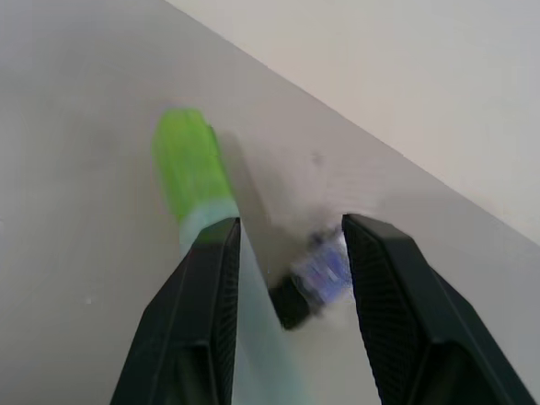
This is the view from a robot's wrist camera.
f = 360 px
Estimate how far the highlighter at [190, 168] lies from the spot at pixel [393, 351] in the physical scene. Report lengths in millimeters. Answer: Approximately 84 mm
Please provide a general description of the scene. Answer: Two dark, ridged gripper fingers extend over a plain grey surface. A long pen-like object and a smaller item with a bluish-purple body lie near them. A pale area fills the upper right corner, and the image is somewhat blurred.
Along the viewing direction, how far away is the spot at pixel [501, 214] (millimeters)? Answer: Approximately 167 mm
Which has the larger depth value, the highlighter at [190, 168] or the spot at pixel [406, 257]? Answer: The highlighter at [190, 168]
Estimate the extra distance from the camera to the spot at pixel [238, 218] compared with the spot at pixel [393, 351]. Report lengths in millimeters. Answer: Approximately 29 mm
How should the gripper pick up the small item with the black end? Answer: Close the jaws gently around its middle and lift it slowly without squeezing hard.
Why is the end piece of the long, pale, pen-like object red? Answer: It is bright green, not red.
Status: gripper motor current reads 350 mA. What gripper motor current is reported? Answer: 350 mA
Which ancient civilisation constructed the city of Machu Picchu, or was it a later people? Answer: Machu Picchu was built by the Inca in the fifteenth century, so it is not ancient in the strict sense.
